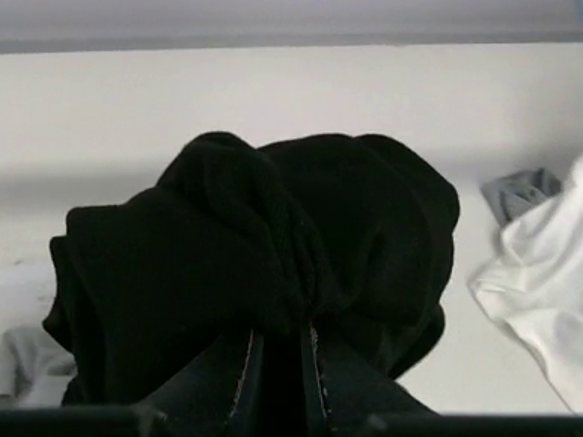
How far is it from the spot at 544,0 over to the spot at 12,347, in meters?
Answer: 0.721 m
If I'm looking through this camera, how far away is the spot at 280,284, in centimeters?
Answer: 12.7 cm
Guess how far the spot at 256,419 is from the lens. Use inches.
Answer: 3.2 in
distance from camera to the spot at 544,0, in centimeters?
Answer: 75.1 cm
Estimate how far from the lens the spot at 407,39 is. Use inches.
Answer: 29.5 in
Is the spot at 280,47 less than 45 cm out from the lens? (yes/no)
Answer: No
